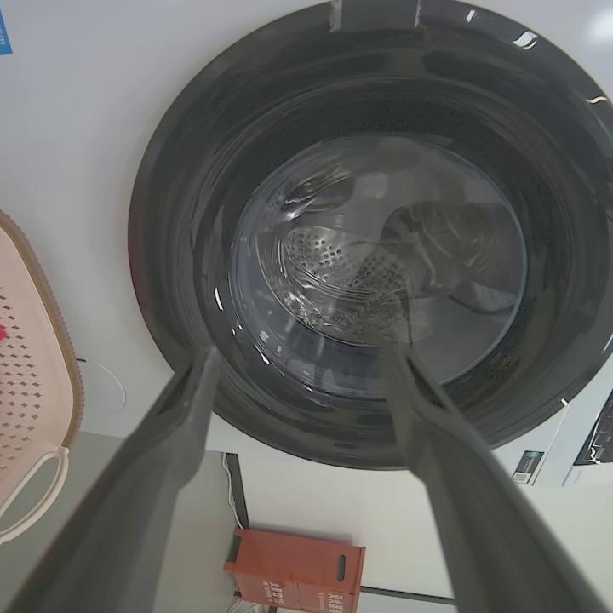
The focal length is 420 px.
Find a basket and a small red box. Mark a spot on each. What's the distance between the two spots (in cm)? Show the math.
Basket: at (35, 367), depth ≈ 46.7 cm
Small red box: at (293, 565), depth ≈ 130.0 cm
Offset across the image ≈ 83.5 cm
Depth offset = 130.0 - 46.7 = 83.3 cm
Distance = √(offset across the image² + depth offset²) = √(83.5² + 83.3²) = 117.9 cm
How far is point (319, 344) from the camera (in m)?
0.52
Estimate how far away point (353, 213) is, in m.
0.45
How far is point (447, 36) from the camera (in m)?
0.30
